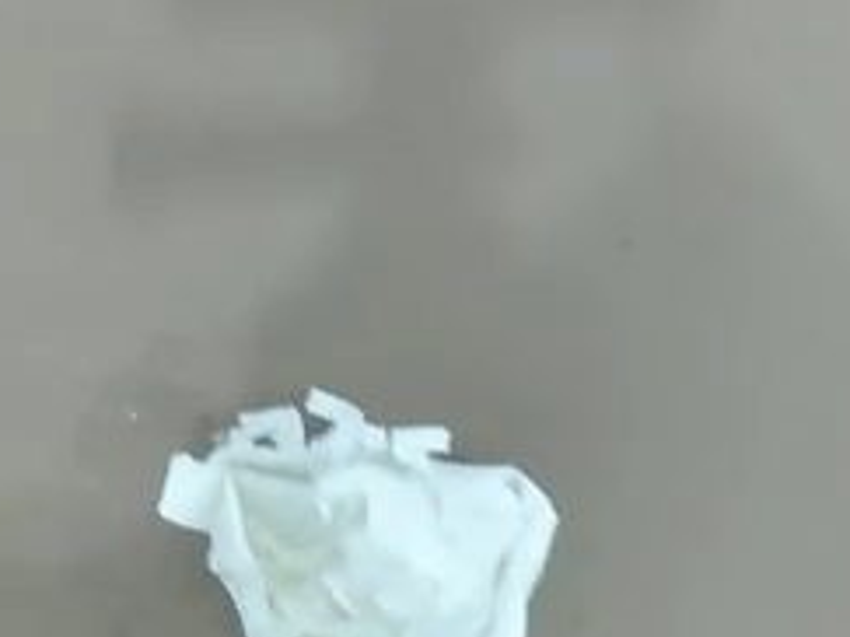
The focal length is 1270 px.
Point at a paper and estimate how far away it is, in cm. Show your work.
Pixel: (369, 554)
Edge pixels: (242, 618), (494, 467)
Size in the image = √((494 − 242)² + (618 − 467)²) = 294 px
Real size ≈ 4.2 cm
Distance from the camera = focal length × real size ÷ size in the image = 1270 × 4.2 ÷ 294 = 18.1 cm
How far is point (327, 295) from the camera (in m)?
0.190
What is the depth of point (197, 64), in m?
0.180
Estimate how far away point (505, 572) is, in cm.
18.6
